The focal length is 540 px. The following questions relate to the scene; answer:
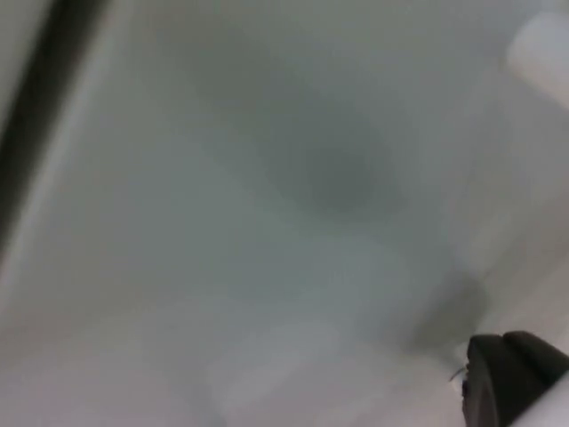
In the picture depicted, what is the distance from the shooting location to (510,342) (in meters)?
0.11

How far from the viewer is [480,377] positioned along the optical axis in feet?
0.35

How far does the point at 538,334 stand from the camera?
0.15 metres

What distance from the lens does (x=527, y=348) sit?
0.11 m

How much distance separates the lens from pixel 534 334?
0.14m

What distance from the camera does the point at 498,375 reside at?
0.322 ft
